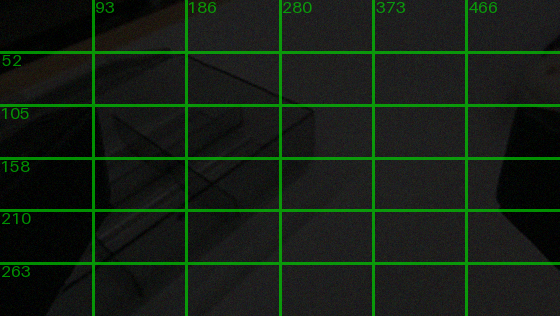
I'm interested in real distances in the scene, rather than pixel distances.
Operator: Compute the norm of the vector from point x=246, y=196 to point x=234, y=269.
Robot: 3.7 centimeters
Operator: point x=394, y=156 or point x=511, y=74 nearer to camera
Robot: point x=394, y=156
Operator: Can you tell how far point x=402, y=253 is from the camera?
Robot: 21.1 centimeters
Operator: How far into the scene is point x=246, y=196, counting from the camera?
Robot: 22.2 centimeters
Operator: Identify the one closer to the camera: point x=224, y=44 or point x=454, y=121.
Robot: point x=454, y=121
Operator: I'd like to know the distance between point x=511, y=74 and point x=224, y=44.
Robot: 25.0 centimeters
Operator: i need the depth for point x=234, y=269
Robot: 21.2 centimeters
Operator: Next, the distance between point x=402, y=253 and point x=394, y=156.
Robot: 7.4 centimeters
